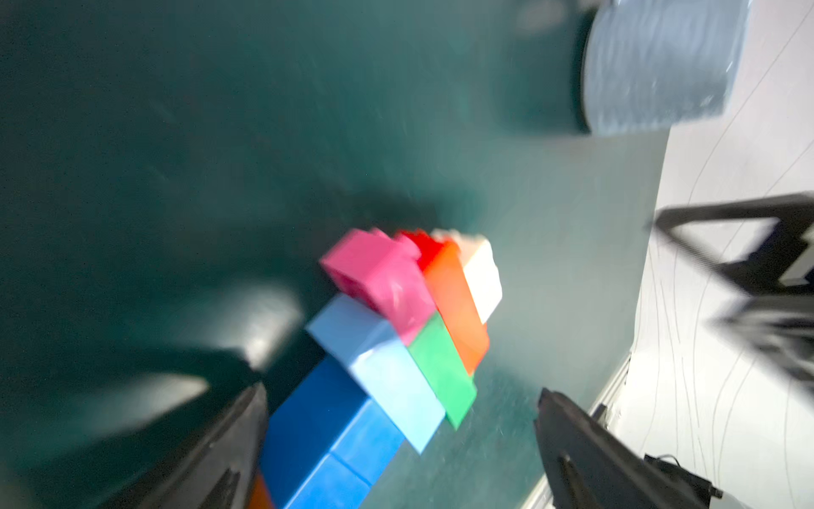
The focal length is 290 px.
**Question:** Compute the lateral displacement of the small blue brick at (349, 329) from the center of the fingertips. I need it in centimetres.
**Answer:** 1.9 centimetres left

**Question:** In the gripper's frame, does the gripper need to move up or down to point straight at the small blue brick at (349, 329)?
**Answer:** up

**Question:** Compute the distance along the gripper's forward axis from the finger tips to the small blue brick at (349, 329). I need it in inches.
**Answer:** 0.5 inches

